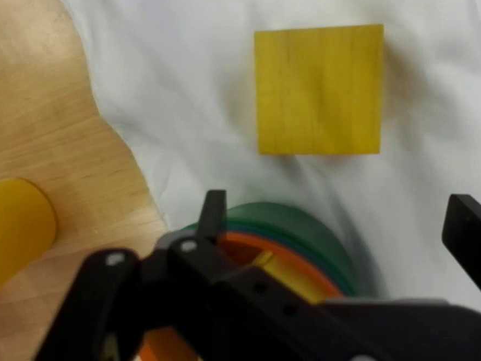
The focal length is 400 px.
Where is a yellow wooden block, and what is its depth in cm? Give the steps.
Position in the image: (319, 65)
Edges: (256, 89), (381, 89)
Span in pixels = 381 − 256 = 125 px
True span ≈ 5.1 cm
Distance = focal length × true span ÷ span in pixels = 400 × 5.1 ÷ 125 = 16.3 cm
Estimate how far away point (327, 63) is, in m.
0.159
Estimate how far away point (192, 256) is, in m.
0.108
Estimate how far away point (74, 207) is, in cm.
27.3
